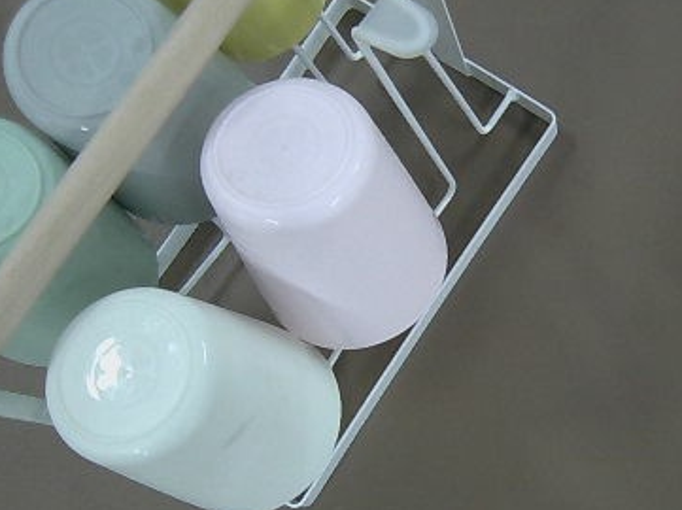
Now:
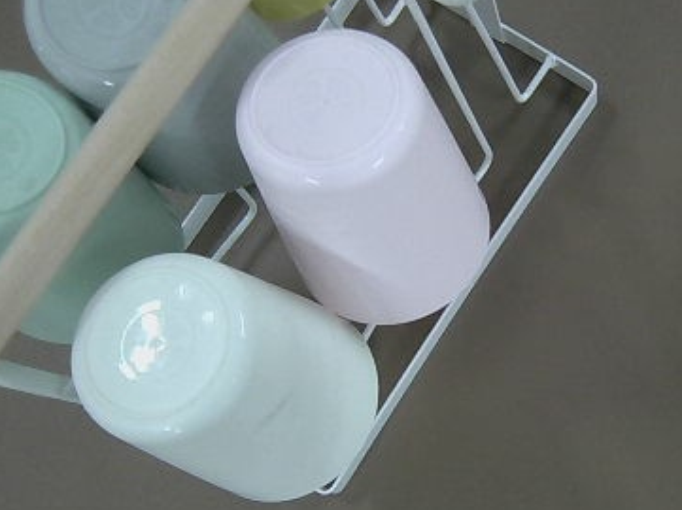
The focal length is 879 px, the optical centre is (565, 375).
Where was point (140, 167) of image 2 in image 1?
[116, 201]
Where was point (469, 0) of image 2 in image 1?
[422, 50]
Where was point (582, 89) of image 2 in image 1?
[543, 120]
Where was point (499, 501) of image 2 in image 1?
out of view
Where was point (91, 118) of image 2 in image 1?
[66, 160]
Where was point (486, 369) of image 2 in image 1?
[450, 388]
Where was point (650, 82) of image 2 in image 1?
[608, 113]
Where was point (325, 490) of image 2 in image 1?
[295, 503]
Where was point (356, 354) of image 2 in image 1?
[319, 378]
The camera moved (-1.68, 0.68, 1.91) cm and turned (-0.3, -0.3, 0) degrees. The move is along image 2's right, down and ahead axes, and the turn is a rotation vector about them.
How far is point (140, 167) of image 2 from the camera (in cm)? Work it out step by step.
Same point in image 1: (116, 201)
Lens distortion: small
Corrected for the turn = (116, 201) rotated by (0.3, 0.3, 0) degrees = (121, 197)
Parallax in y = 197 - 167 = 30 px
Pixels from centre = 197 - 375 = -178 px
Depth = (focal length * move down - pixels from centre * move ahead) / parallax = (879 * 0.68 - (-178) * 1.91) / 30 = (597.72 - (-339.98)) / 30 = 937.7 / 30 = 31.3 cm
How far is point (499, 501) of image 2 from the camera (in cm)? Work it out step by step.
Same point in image 1: out of view, so can't triangulate
Estimated depth ~ 38.9 cm
